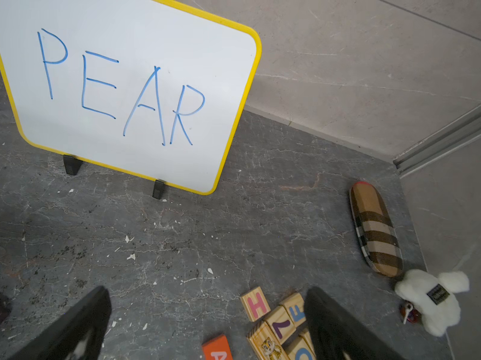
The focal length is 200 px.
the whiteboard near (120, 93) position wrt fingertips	Left 115 millimeters, up 66 millimeters, forward 206 millimeters.
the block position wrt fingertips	Right 5 millimeters, down 187 millimeters, forward 70 millimeters.
